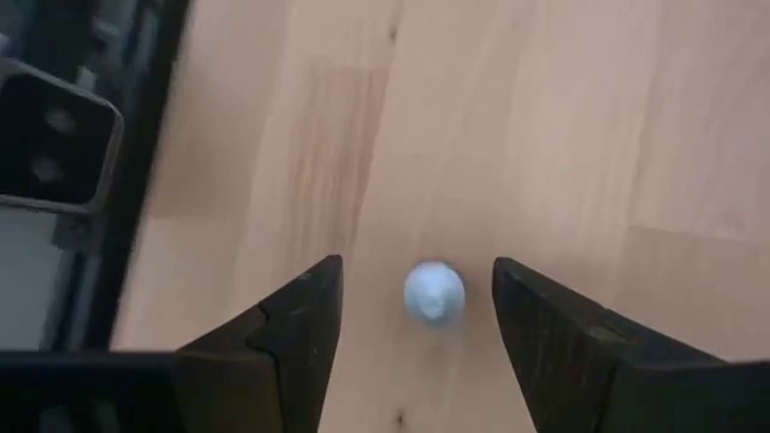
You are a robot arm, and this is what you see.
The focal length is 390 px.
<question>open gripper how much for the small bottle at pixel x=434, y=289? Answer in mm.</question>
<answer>21 mm</answer>
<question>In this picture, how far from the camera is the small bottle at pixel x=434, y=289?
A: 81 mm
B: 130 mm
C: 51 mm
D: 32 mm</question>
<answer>B: 130 mm</answer>
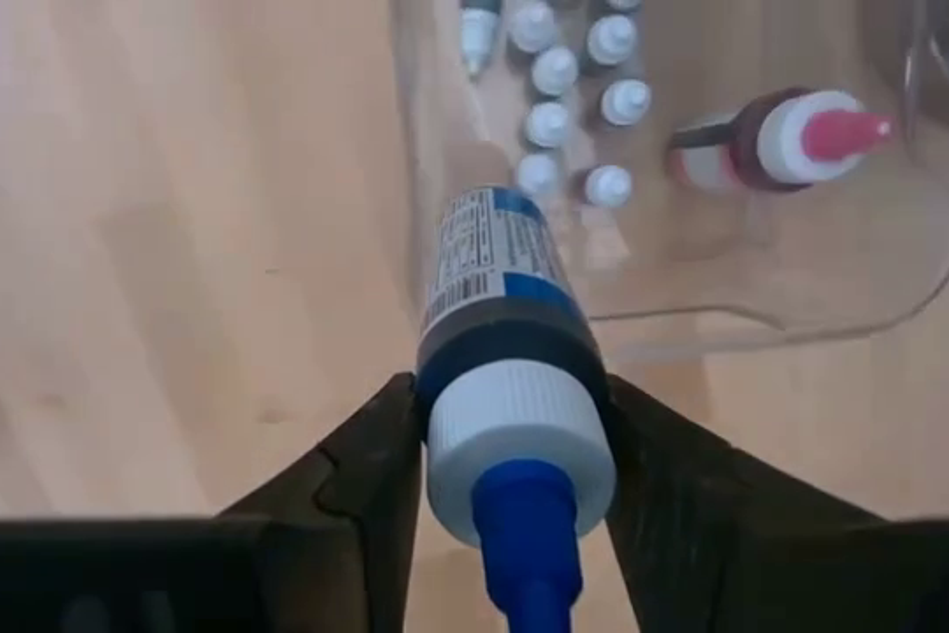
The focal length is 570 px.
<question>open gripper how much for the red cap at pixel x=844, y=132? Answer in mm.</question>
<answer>15 mm</answer>
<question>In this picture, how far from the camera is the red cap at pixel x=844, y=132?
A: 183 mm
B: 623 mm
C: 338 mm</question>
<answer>A: 183 mm</answer>
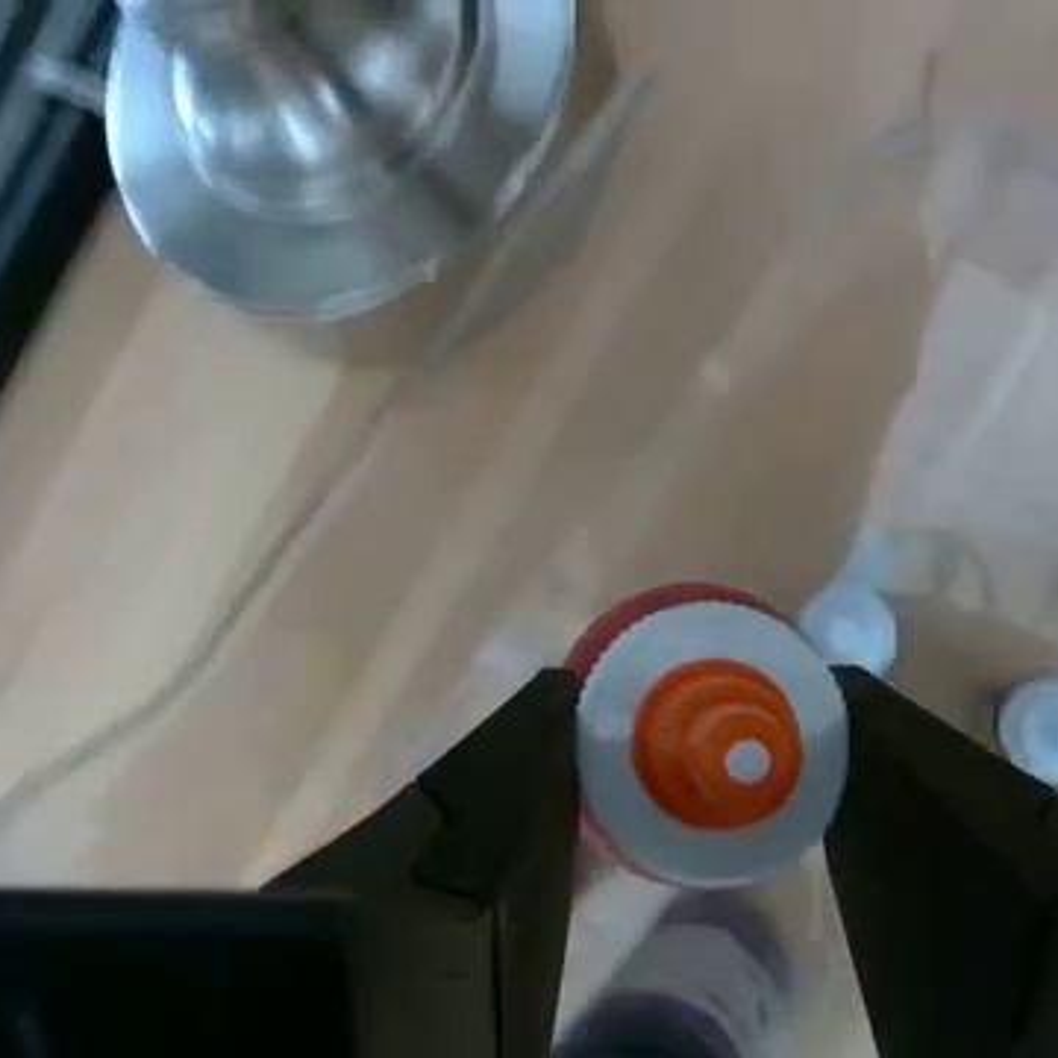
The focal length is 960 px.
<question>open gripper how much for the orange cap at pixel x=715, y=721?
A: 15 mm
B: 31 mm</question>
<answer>A: 15 mm</answer>
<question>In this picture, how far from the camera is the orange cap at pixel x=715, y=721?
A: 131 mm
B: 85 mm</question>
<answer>B: 85 mm</answer>
